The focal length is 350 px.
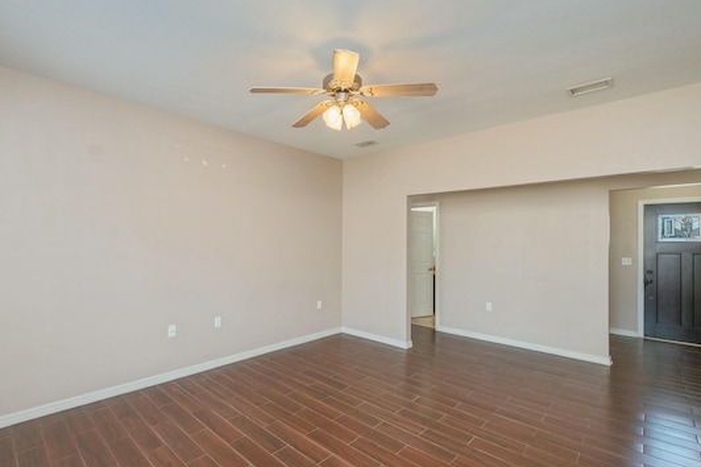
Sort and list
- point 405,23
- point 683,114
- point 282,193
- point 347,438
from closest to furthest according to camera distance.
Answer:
point 405,23
point 347,438
point 683,114
point 282,193

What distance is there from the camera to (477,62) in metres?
2.60

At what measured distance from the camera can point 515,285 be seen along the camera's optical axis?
16.1 ft

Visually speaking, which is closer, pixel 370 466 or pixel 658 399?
pixel 370 466

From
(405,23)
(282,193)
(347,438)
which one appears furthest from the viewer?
(282,193)

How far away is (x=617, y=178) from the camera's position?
4.10 metres

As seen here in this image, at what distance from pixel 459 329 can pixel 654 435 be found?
2782mm

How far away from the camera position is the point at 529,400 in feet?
10.5

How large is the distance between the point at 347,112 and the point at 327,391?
252 cm

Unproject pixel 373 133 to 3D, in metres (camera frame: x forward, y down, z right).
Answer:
(4.16, -1.17, 0.25)

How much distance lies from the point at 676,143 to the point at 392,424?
3.26 meters

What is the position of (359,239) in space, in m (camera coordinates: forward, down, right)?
(5.30, 0.10, 0.10)

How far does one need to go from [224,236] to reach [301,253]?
1208 millimetres

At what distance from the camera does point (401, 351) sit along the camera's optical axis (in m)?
4.57

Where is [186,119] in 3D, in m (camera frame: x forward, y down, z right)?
(3.59, -1.21, -1.76)

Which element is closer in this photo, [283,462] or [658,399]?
[283,462]

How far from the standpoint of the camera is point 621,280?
549 centimetres

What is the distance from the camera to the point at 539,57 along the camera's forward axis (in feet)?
8.38

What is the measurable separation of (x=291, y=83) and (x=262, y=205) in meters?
1.89

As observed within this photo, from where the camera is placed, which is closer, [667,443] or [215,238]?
[667,443]

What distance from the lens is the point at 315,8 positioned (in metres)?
1.96

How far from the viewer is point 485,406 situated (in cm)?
307

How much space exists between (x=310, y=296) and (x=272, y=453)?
2727 mm
